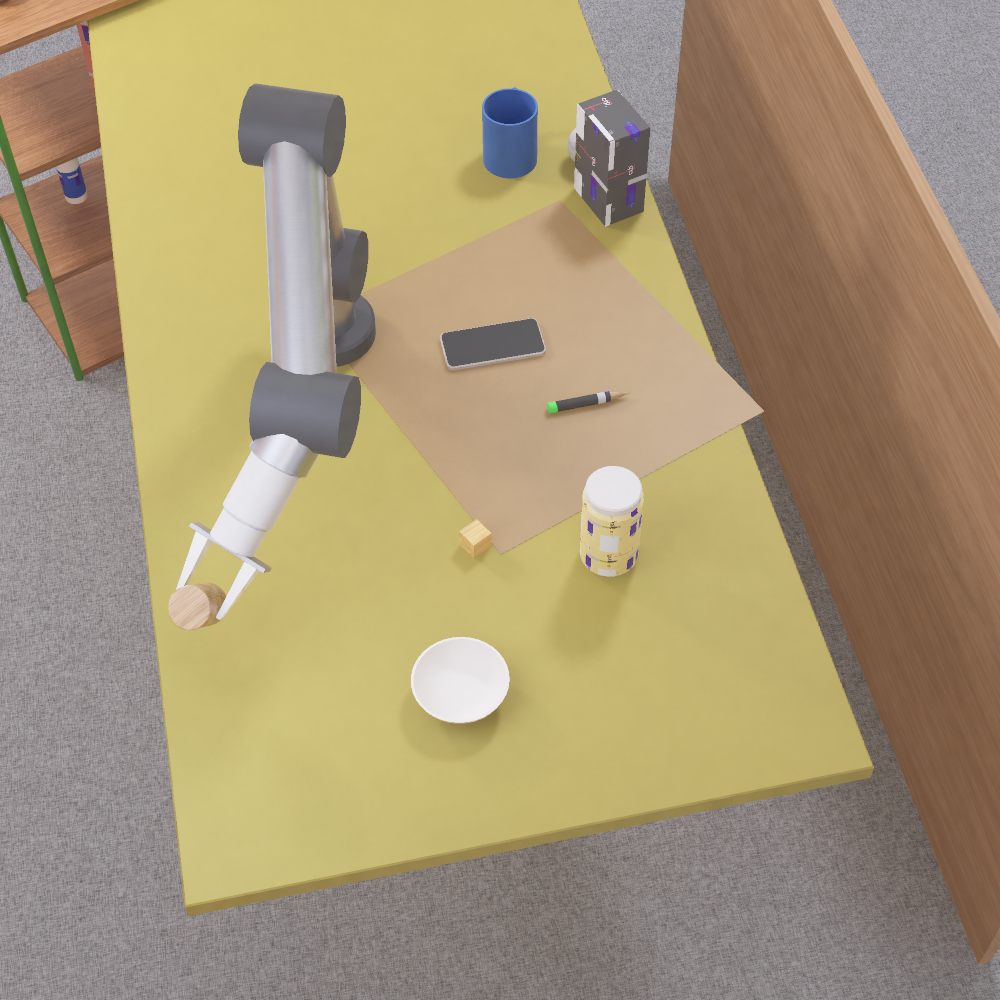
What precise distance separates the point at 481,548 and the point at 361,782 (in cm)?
35.5

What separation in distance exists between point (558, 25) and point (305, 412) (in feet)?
3.85

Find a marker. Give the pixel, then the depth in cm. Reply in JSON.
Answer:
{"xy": [583, 401], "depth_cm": 231.4}

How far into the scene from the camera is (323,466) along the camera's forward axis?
89.32 inches

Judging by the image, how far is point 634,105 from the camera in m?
3.85

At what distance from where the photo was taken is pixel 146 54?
2.78 metres

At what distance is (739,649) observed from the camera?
6.867ft

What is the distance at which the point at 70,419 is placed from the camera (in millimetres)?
3317

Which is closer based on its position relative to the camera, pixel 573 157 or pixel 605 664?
pixel 605 664

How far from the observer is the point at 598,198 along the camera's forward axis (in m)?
2.51

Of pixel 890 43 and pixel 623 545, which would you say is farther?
pixel 890 43

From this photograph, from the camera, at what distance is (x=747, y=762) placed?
2001 millimetres

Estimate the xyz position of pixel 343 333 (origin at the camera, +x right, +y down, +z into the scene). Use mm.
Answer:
(-219, -233, 2360)

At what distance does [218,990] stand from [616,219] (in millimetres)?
1338

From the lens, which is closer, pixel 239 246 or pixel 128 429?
pixel 239 246

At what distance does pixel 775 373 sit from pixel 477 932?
1176mm

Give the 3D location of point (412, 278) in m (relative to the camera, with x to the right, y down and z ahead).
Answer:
(-0.128, -0.324, 2.472)

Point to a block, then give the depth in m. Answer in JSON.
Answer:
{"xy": [475, 538], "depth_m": 2.161}

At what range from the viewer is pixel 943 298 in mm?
2321
